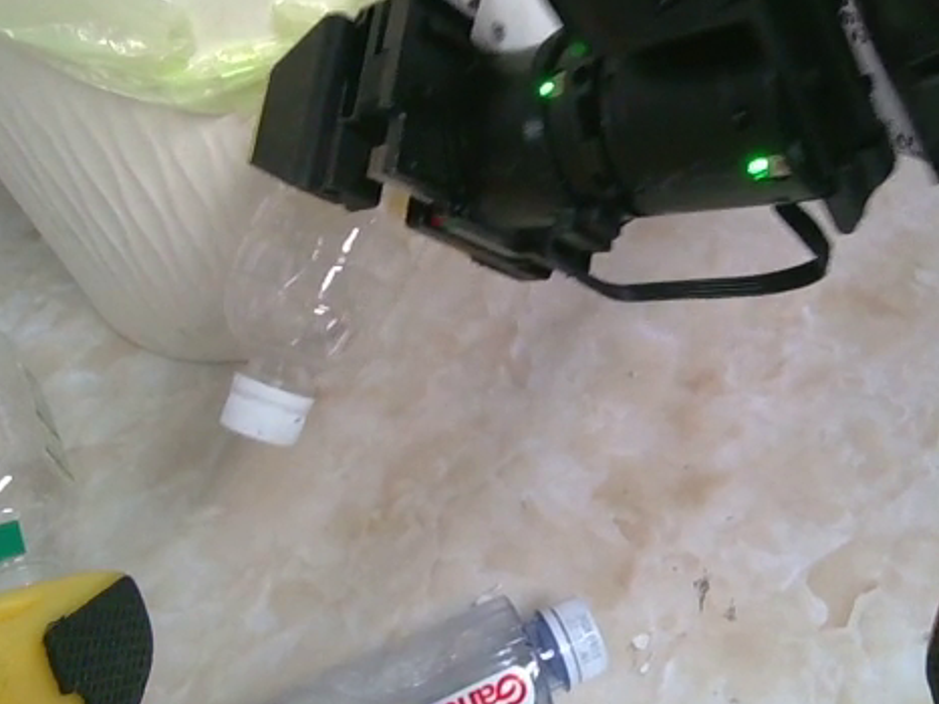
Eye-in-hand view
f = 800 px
In which horizontal direction must the white cap located at (266, 412) be translated to be centred in the frame?

right

Would a 4 cm gap between the fingers be wide enough for the white cap located at (266, 412)? (yes/no)

yes

